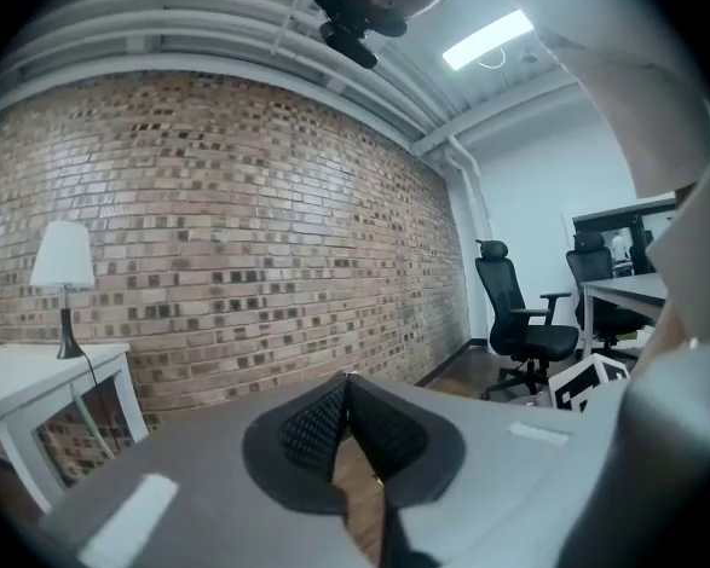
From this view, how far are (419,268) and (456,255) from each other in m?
0.974

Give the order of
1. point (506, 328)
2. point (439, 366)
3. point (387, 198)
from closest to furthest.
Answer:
1. point (506, 328)
2. point (387, 198)
3. point (439, 366)

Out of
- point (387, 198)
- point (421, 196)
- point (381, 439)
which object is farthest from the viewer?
point (421, 196)

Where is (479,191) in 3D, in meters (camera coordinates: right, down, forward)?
(1.475, -1.084, 1.800)

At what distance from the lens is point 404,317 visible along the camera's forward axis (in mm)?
1340

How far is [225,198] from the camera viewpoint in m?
0.675

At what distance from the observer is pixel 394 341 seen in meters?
1.246

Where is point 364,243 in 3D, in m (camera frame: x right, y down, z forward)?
(0.064, -0.265, 1.173)

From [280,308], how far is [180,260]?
475 millimetres

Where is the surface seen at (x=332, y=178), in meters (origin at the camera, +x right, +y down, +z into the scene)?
(-0.141, -0.679, 1.065)

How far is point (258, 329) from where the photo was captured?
2.367 ft

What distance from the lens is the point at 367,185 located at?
126.0cm

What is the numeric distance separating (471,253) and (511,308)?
51.06 inches

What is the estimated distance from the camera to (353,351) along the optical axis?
3.351 ft

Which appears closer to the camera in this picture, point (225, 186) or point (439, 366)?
point (225, 186)

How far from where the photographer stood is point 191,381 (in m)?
0.515

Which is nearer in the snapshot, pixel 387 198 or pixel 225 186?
pixel 225 186

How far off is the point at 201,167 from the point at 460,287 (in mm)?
2582

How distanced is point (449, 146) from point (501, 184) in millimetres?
770

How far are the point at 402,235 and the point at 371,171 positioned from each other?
22.48 inches

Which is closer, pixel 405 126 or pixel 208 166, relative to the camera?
pixel 208 166

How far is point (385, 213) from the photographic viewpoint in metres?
1.342

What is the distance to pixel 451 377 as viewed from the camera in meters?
1.473
